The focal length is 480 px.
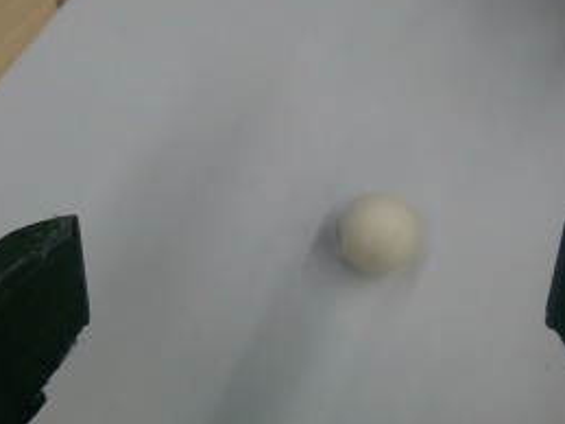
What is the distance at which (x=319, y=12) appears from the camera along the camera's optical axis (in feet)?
1.10

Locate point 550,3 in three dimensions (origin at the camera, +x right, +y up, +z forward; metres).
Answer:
(0.186, 0.144, 0.325)

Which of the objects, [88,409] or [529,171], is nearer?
[88,409]

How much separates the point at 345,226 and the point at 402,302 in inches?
2.13

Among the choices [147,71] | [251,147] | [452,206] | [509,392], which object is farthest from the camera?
[147,71]

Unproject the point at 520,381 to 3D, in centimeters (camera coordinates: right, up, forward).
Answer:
(11.6, -8.2, 23.3)

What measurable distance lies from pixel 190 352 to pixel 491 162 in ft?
0.66

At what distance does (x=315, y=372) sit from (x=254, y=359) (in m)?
0.03

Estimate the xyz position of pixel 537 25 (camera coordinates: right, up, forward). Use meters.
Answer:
(0.173, 0.126, 0.318)

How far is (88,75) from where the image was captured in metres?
0.33

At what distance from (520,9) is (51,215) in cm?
33.9

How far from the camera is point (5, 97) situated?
12.72 inches

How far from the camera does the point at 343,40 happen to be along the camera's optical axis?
0.33m

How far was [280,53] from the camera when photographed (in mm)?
324

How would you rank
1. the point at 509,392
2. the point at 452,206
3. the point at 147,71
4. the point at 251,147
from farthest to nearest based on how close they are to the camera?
the point at 147,71
the point at 251,147
the point at 452,206
the point at 509,392

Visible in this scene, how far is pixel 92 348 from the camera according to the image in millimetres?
251

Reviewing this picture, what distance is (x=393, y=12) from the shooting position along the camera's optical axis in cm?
33.2

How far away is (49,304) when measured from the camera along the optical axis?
0.07 metres

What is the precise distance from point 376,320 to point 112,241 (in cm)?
15.5

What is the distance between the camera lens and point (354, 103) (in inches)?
11.93

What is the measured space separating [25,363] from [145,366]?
7.49 inches

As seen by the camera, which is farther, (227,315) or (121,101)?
(121,101)

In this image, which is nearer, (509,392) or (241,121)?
(509,392)
